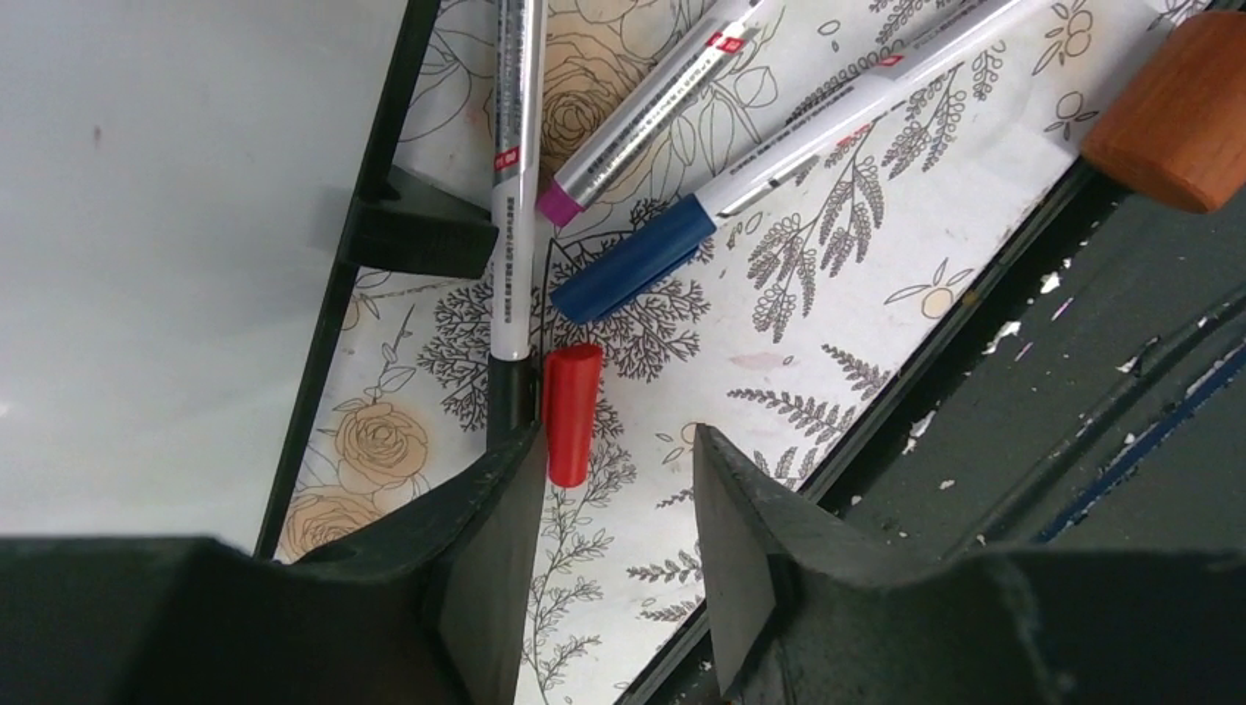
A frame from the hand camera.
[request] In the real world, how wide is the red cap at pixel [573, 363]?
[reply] approx. 1.4 centimeters
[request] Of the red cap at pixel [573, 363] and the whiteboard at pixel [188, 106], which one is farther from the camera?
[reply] the red cap
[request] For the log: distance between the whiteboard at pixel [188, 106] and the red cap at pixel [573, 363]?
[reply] approx. 9.2 centimeters
